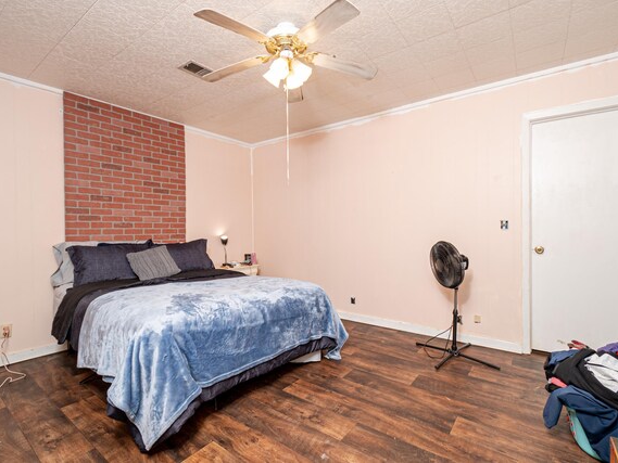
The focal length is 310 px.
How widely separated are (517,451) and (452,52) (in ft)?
8.59

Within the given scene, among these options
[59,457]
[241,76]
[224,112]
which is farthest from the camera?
[224,112]

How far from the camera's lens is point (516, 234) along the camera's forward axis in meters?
2.86

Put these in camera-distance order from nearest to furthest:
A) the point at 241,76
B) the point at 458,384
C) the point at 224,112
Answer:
the point at 458,384, the point at 241,76, the point at 224,112

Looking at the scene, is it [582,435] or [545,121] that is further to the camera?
[545,121]

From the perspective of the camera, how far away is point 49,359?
2.79 m

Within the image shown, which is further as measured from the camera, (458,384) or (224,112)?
(224,112)

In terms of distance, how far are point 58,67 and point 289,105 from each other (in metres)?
2.05

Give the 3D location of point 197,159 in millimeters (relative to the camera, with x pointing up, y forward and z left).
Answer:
(959, 4177, 1496)

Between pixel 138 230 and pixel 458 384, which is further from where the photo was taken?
pixel 138 230

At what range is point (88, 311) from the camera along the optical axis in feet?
7.20

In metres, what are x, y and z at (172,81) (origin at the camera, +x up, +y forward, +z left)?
(1.35, 2.81, 1.23)

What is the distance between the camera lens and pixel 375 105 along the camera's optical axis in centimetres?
342

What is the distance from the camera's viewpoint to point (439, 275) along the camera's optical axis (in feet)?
9.18

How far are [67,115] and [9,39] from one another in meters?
0.91

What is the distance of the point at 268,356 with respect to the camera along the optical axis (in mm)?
2212

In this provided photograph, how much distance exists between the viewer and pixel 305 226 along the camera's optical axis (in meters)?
4.37

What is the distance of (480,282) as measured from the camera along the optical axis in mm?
3044

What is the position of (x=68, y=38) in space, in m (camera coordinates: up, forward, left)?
(1.34, 2.17, 1.67)

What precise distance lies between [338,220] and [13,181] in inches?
128

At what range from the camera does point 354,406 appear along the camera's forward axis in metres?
2.00

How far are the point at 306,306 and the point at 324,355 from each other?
1.95ft

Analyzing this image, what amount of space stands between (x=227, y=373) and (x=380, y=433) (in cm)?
96
